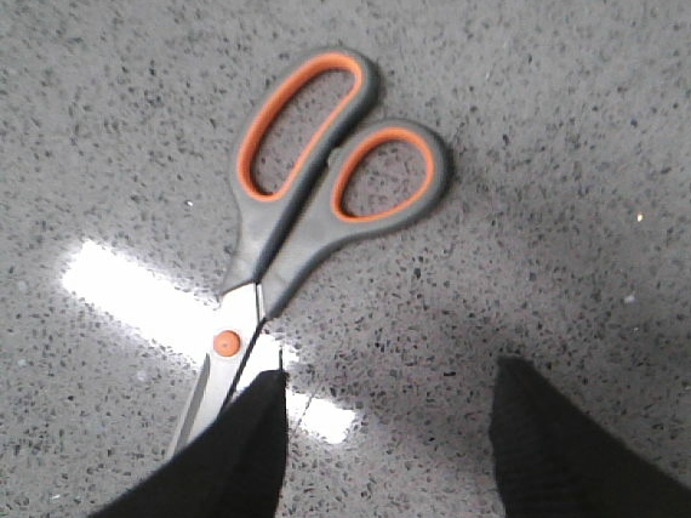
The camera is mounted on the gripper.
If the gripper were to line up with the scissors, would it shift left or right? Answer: left
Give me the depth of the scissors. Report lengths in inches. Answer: 8.8
